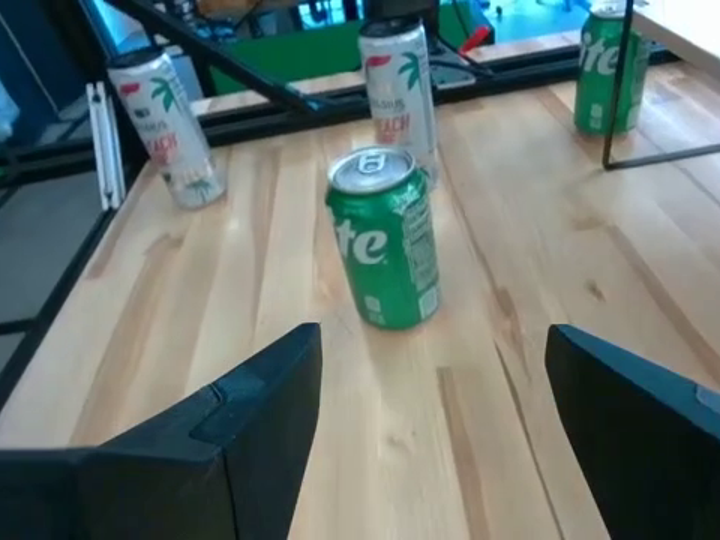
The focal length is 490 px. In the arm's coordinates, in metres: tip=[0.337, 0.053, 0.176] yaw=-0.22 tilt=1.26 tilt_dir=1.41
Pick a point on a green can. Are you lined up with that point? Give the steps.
Green can: pixel (390, 239)
Spot straight below the gripper: below the image
Error right in the image: about -0.033 m
Error up in the image: about 0.167 m
Image right, in the arm's axes = (cos(yaw), sin(yaw)) = (cos(-0.22), sin(-0.22)) = (0.976, -0.218)
Image up, in the arm's axes = (-sin(yaw), cos(yaw)) = (0.218, 0.976)
Move = error right * image right + error up * image up = -0.033 * (0.976, -0.218) + 0.167 * (0.218, 0.976) = (0.004, 0.170) m
Target = tip + move = (0.337, 0.053) + (0.004, 0.170) = (0.341, 0.223) m
Length of the move = sqrt(0.004^2 + 0.170^2) = 0.170 m
Lined up (within 0.02 m)? 0.170 >= 0.02, so no
